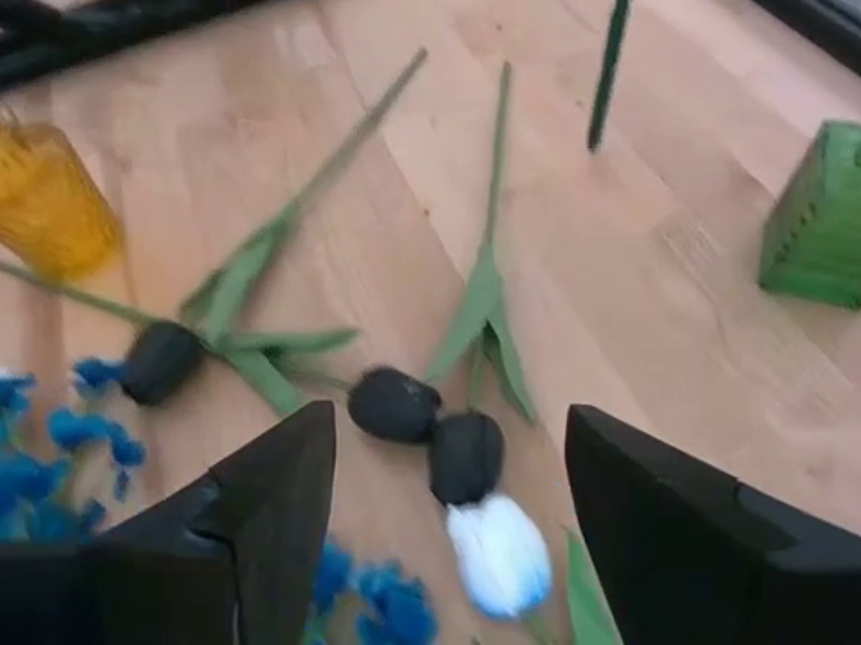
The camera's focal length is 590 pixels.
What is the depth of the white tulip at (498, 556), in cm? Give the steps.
Actual span ~ 3.6 cm
Edge pixels: (460, 568), (546, 542)
Apparent span = sqrt((546 - 460)**2 + (568 - 542)**2) = 90 px
Distance = focal length * actual span / apparent span = 590 * 3.6 / 90 = 23.6 cm
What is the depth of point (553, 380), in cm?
29.8
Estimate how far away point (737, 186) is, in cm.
34.8
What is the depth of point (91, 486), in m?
0.299
